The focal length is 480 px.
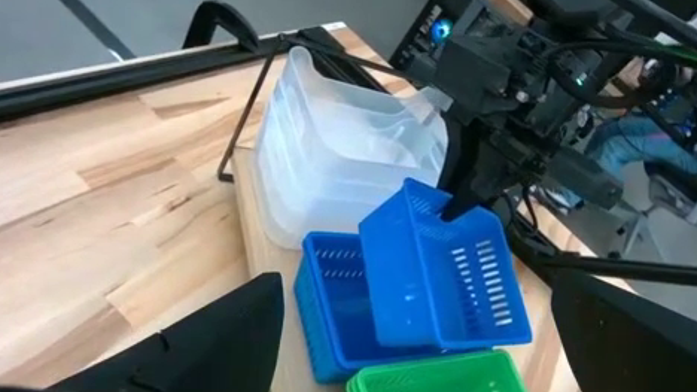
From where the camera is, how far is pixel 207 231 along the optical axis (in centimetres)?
47.5

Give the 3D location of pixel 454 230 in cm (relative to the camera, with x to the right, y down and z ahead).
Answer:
(9.4, 3.0, 41.8)

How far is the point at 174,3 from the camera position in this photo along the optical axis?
7.494ft

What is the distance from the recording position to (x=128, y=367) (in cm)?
6.4

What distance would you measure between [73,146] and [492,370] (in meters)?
0.430

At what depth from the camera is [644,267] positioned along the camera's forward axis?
0.648 metres

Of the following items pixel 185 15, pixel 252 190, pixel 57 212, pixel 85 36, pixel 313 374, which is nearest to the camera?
pixel 313 374

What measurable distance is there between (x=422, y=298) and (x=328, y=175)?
11.8 centimetres

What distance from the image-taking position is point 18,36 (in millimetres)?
1686

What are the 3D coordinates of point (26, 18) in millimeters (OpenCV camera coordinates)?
(-1130, -621, 1758)

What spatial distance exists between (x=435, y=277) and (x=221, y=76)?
0.401 metres

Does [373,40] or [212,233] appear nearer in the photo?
[212,233]

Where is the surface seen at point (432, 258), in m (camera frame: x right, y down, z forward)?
(0.074, 0.055, 0.421)

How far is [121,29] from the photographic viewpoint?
1.971m

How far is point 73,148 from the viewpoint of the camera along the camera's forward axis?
1.520ft

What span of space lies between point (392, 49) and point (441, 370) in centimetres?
306.6

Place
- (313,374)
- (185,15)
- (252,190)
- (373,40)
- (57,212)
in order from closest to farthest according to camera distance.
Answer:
1. (313,374)
2. (57,212)
3. (252,190)
4. (185,15)
5. (373,40)

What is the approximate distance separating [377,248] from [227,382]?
29.5 centimetres

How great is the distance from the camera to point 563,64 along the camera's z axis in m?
0.305

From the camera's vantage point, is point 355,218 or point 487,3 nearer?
point 355,218

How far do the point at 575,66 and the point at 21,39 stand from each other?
1914 mm

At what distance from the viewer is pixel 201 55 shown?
636 millimetres

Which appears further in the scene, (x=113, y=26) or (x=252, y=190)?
(x=113, y=26)
